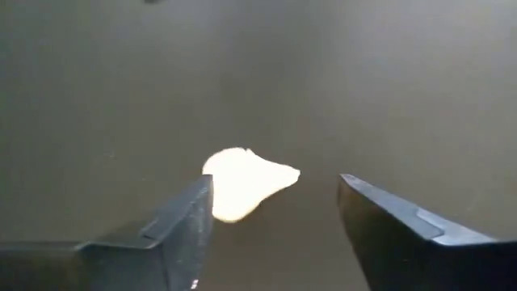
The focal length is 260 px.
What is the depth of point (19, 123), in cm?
20.7
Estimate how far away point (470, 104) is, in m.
0.20
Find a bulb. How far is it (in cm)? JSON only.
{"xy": [241, 182], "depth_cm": 18.0}
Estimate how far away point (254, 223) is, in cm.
18.2
